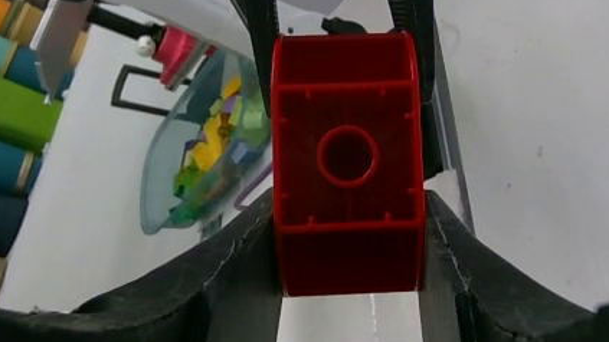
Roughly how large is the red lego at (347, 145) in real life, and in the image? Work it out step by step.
Physical size ≈ 5.9 cm
Edge pixels: (344, 35), (351, 292)
Size in the image = √((351 − 344)² + (292 − 35)²) = 257 px
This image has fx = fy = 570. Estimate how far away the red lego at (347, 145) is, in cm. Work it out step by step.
Depth = focal length × physical size ÷ size in the image = 570 × 5.9 ÷ 257 = 13.1 cm
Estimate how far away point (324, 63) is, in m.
0.128
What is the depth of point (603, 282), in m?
0.394
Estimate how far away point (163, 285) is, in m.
0.082
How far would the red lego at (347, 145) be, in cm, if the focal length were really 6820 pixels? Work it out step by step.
Depth = focal length × physical size ÷ size in the image = 6820 × 5.9 ÷ 257 = 156.6 cm
